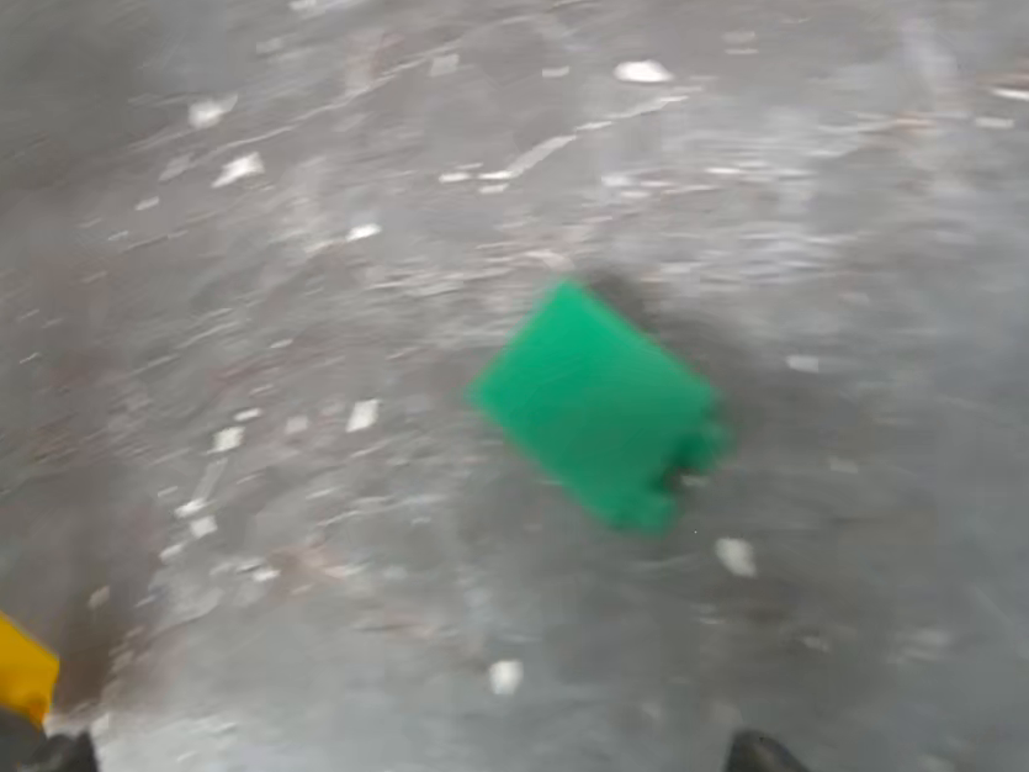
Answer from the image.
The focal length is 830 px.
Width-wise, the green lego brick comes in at 4.0 cm.
